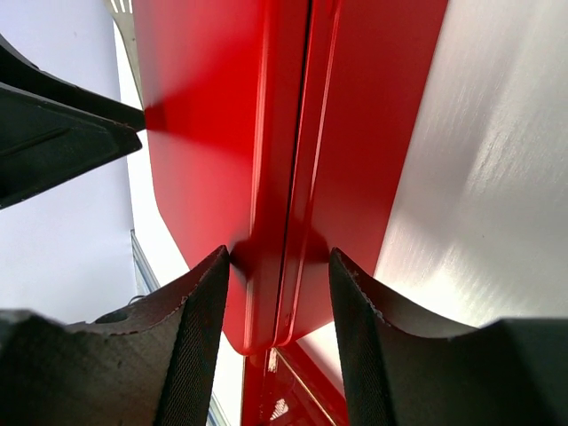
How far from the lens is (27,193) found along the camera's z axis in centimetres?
17.6

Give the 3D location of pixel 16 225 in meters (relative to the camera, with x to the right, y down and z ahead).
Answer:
(-0.495, 0.025, 0.633)

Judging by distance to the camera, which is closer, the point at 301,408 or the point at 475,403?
the point at 475,403

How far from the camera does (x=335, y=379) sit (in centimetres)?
22.9

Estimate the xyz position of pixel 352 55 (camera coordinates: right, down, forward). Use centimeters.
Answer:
(2.0, -4.8, 10.5)

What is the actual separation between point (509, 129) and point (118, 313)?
12.8cm

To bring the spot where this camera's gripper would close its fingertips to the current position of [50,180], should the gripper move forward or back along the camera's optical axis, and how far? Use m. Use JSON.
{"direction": "forward", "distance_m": 0.030}

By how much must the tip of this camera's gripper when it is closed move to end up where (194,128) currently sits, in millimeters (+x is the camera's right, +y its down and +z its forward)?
(-39, -57, 10)

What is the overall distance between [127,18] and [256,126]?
37.3 cm

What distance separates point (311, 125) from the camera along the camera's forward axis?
0.359 feet

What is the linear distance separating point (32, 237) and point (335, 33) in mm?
759

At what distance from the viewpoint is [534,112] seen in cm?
10.7

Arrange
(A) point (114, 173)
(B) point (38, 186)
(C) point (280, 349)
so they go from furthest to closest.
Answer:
(A) point (114, 173), (C) point (280, 349), (B) point (38, 186)

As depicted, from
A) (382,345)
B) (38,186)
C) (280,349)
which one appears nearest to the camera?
(382,345)

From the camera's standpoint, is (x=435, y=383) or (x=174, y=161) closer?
(x=435, y=383)

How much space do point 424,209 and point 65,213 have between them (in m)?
0.717

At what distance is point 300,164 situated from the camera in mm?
114

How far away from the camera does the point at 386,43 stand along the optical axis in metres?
0.111

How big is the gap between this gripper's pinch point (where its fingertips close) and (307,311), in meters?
0.030

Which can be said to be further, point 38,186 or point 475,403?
point 38,186

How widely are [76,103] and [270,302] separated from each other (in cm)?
20.6

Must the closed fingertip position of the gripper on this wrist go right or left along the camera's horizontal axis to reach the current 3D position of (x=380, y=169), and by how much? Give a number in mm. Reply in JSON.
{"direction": "right", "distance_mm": 41}

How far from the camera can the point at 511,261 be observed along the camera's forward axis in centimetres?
12.2

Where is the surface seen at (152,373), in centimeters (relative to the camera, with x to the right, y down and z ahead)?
(-2.4, 2.9, 6.1)

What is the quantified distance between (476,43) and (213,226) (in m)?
0.124

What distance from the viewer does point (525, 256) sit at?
0.118m

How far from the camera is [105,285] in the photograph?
32.01 inches
